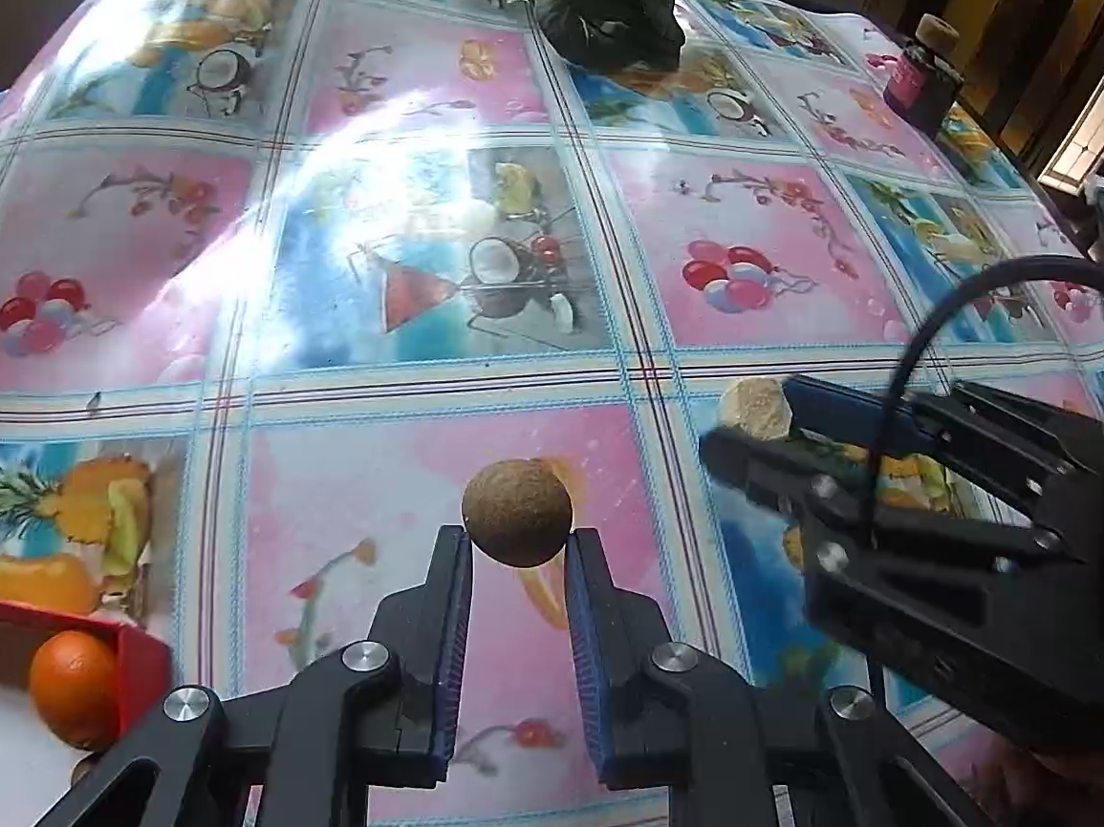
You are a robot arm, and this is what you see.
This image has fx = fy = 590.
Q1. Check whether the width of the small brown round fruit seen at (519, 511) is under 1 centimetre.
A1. No

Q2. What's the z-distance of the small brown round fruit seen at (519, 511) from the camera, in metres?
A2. 0.117 metres

